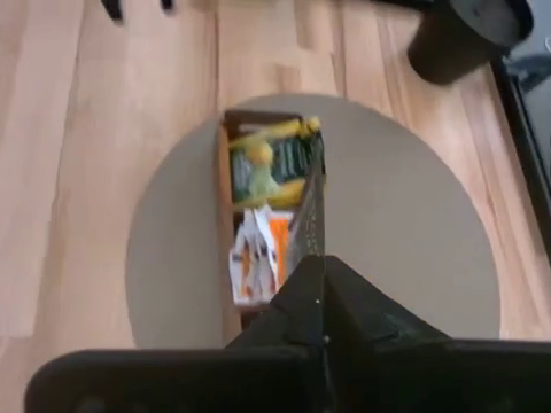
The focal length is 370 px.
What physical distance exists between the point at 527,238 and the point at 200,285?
15.08 inches

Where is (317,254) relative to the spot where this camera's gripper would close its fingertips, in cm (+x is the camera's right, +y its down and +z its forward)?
(-0.1, -0.5, 0.3)

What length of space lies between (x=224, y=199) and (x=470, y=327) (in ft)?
0.924

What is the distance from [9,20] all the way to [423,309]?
1.604ft

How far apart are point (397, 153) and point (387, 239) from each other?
4.20 inches

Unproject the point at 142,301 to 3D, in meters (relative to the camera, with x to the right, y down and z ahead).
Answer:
(-0.108, 0.077, 0.306)

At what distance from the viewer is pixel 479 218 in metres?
0.422

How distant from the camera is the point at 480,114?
1.583ft

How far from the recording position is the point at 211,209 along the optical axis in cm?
34.6

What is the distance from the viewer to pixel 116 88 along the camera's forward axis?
363 millimetres

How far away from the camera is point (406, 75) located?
0.471 m

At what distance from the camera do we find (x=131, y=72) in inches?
14.68

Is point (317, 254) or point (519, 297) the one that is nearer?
point (317, 254)

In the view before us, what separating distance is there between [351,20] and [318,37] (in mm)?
64

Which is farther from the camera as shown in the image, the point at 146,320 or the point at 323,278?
the point at 146,320

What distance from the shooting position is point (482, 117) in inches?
18.98

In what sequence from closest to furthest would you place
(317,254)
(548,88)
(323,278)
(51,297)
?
(323,278), (317,254), (51,297), (548,88)

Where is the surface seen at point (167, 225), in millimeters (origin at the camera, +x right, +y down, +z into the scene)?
(-96, 17, 331)

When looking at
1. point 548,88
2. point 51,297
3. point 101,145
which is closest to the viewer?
point 51,297

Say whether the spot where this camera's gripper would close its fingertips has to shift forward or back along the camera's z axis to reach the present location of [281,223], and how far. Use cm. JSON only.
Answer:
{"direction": "forward", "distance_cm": 15.8}

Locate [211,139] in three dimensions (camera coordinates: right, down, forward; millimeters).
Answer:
(-63, -66, 370)

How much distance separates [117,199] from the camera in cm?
32.8

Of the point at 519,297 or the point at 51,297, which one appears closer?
the point at 51,297

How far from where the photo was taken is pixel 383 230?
0.385 m

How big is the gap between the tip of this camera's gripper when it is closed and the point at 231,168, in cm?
23.6

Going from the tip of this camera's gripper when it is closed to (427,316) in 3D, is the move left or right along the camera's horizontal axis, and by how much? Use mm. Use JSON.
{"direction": "right", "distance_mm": 138}

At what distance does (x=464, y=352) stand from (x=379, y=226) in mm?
361
